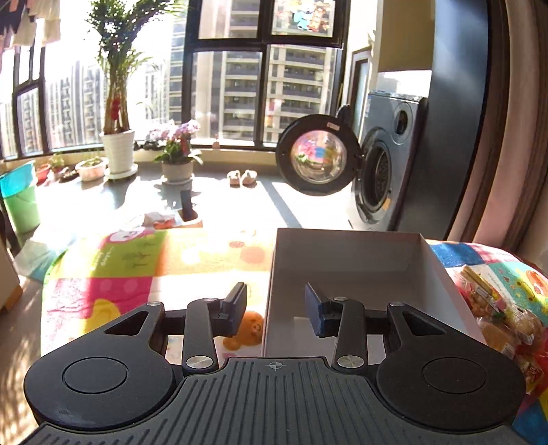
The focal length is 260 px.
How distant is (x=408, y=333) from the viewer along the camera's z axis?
2.71 inches

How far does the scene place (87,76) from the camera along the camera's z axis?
1743 mm

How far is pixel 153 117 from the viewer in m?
2.037

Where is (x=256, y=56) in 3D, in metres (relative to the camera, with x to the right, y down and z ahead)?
(-0.183, -1.469, 1.859)

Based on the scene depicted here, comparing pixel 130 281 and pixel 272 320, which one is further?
pixel 130 281

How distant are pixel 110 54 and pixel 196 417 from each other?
2.491m

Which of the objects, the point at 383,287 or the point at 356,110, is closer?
the point at 383,287

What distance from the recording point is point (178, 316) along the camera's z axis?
0.283ft

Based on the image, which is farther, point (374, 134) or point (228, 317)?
point (374, 134)

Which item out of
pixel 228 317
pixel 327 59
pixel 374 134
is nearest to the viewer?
pixel 228 317

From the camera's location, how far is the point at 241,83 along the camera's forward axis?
2004mm

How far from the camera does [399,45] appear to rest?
3.488 ft

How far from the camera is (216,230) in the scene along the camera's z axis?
1.360 feet

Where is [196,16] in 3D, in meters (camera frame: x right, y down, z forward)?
(-0.718, -1.868, 1.621)

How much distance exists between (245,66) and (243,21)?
0.457m

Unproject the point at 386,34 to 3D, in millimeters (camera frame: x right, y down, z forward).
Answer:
(640, -1119, 1074)

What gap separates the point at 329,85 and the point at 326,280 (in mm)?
2253

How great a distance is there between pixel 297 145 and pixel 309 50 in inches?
46.98

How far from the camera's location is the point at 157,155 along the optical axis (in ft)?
6.951

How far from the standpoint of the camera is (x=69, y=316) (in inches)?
10.26

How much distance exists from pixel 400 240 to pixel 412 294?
7.5 cm

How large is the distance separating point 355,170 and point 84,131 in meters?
2.721

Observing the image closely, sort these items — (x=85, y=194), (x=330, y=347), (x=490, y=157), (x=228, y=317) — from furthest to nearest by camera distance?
(x=85, y=194), (x=490, y=157), (x=330, y=347), (x=228, y=317)
